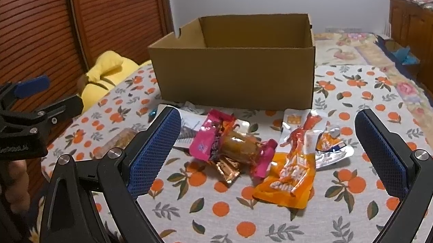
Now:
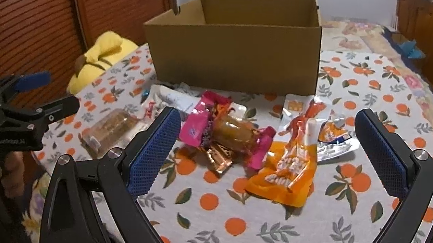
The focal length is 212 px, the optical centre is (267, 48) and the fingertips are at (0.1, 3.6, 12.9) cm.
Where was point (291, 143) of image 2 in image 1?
[291, 153]
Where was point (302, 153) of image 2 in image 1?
[302, 162]
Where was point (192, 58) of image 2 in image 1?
[196, 79]
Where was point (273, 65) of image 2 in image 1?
[272, 83]
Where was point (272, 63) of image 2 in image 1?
[270, 81]
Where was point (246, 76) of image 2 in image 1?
[247, 94]
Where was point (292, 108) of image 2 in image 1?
[291, 122]
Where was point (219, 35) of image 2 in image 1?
[220, 58]
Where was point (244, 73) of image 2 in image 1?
[245, 91]
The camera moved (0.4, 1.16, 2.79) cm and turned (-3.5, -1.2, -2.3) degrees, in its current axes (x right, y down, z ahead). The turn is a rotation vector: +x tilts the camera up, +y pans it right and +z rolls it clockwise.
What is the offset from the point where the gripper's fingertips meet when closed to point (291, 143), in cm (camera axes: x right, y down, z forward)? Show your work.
Match in image 1: (291, 153)
Lens distortion: too large to triangulate
Depth ≈ 23.5 cm
Right of the camera ≈ 2.9 cm
Down from the camera ≈ 11.5 cm
Offset = (right, down, depth) − fingertips = (2.9, 11.5, 23.5) − (0.1, 3.6, 12.9) = (2.8, 7.9, 10.6) cm
Would the fingertips close on that exact spot? no
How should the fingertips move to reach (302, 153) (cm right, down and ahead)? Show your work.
Match in image 1: (302, 162)
Lens distortion: too large to triangulate
Depth ≈ 21.3 cm
Right of the camera ≈ 3.9 cm
Down from the camera ≈ 11.9 cm
Offset = (right, down, depth) − fingertips = (3.9, 11.9, 21.3) − (0.1, 3.6, 12.9) = (3.8, 8.3, 8.4) cm
Would the fingertips close on that exact spot? no
